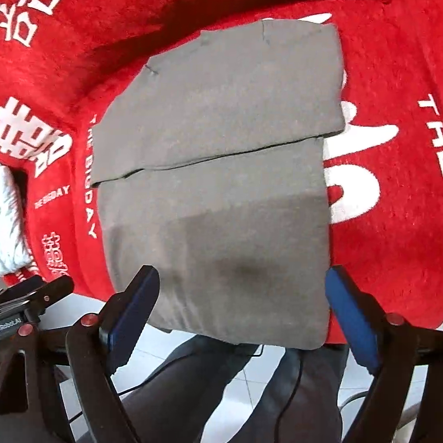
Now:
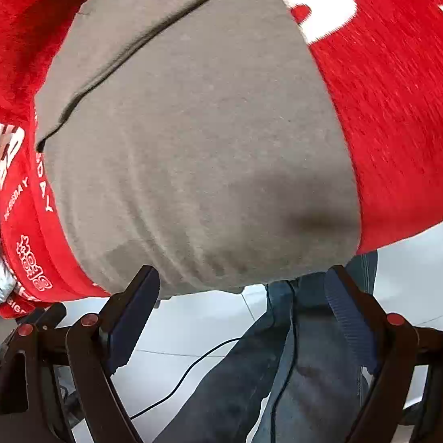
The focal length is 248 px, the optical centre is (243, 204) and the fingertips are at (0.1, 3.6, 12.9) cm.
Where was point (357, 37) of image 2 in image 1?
[367, 226]
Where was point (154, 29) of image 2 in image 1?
[216, 155]
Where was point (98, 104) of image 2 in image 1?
[158, 186]
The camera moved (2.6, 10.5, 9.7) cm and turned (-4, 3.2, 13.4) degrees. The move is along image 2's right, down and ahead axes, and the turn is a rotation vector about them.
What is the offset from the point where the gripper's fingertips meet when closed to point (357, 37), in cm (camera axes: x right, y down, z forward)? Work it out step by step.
Match in image 1: (367, 226)
Lens distortion: too large to triangulate
Estimated depth ~ 13.8 cm
Right of the camera ~ 8.5 cm
Down from the camera ~ -12.4 cm
Offset = (right, down, depth) - fingertips = (8.5, -12.4, 13.8) - (0.1, 3.6, 12.9) = (8.4, -16.0, 0.9) cm
Would the fingertips close on that exact spot? no
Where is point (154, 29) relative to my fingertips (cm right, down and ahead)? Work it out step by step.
Match in image 1: (216, 155)
Lens distortion: too large to triangulate
Estimated depth ~ 19.6 cm
Right of the camera ~ -9.2 cm
Down from the camera ~ -18.1 cm
Offset = (right, down, depth) - fingertips = (-9.2, -18.1, 19.6) - (0.1, 3.6, 12.9) = (-9.3, -21.7, 6.7) cm
Would the fingertips close on that exact spot? no
